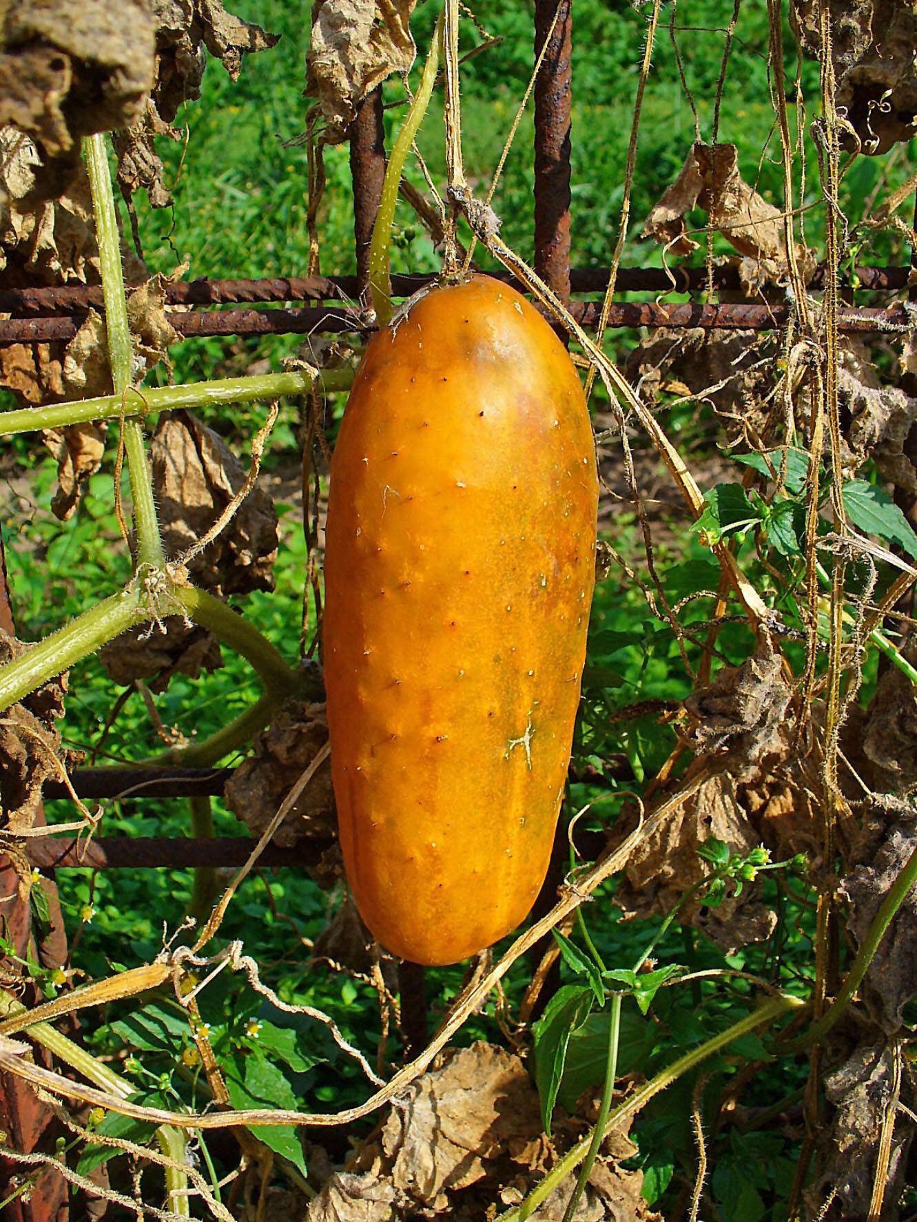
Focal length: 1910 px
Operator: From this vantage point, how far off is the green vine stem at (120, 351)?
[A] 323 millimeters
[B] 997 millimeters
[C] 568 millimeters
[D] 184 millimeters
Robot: [C] 568 millimeters
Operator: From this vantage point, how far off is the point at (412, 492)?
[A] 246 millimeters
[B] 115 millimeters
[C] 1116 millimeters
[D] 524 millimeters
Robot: [D] 524 millimeters
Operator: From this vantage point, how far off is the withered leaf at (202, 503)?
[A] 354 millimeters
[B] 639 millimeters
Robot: [B] 639 millimeters
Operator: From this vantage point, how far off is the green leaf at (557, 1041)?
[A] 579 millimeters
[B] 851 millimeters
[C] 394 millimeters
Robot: [A] 579 millimeters
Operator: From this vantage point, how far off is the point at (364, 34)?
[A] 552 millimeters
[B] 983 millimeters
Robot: [A] 552 millimeters
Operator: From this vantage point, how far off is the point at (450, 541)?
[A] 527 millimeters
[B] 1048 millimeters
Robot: [A] 527 millimeters
